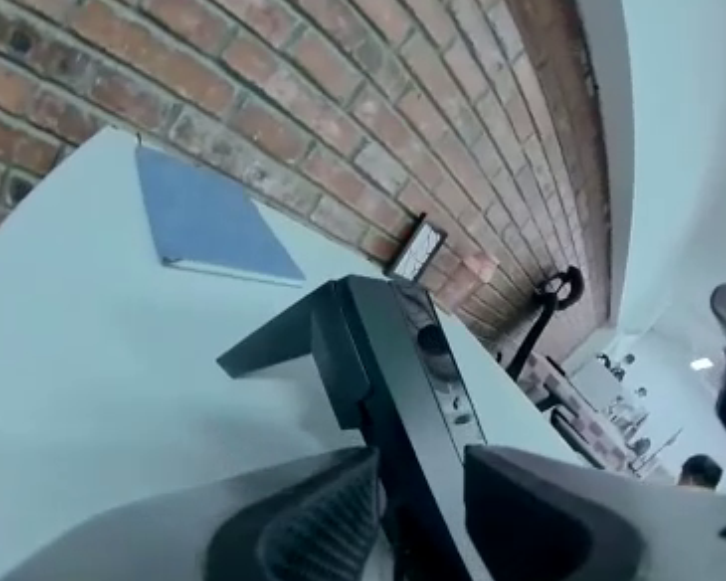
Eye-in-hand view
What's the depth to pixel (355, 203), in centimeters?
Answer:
52.5
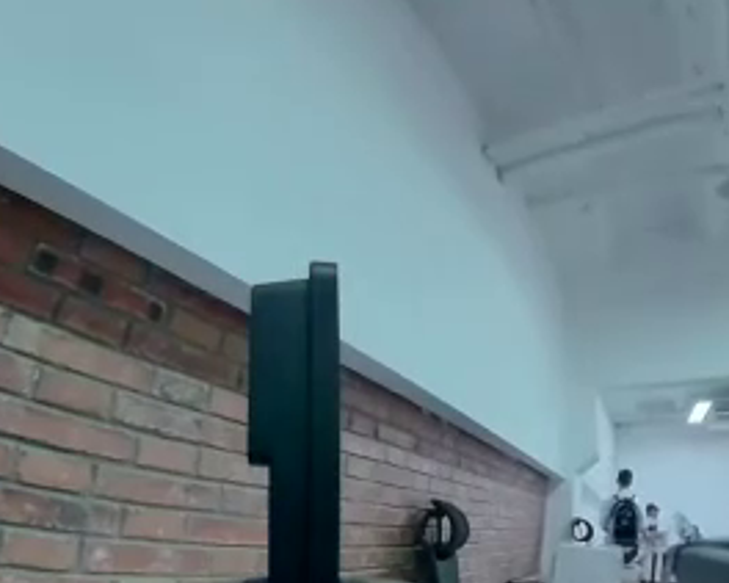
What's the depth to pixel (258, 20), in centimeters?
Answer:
84.2
